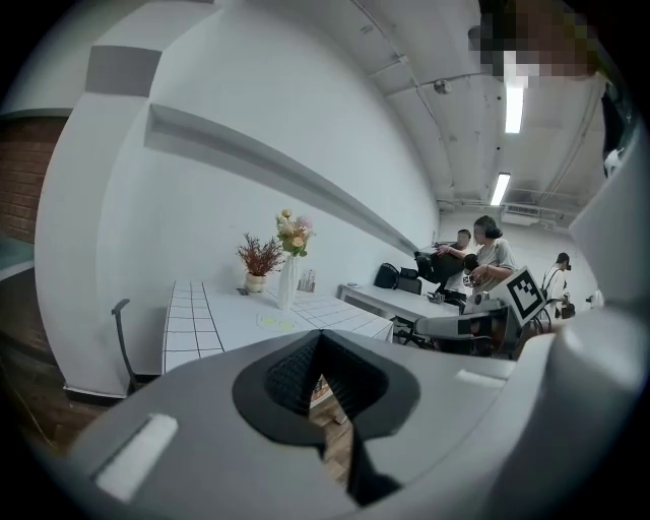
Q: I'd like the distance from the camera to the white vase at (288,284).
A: 55.4 cm
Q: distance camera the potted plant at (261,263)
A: 66.9 cm
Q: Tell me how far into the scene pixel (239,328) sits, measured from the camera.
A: 36.6 cm
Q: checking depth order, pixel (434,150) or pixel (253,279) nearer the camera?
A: pixel (253,279)
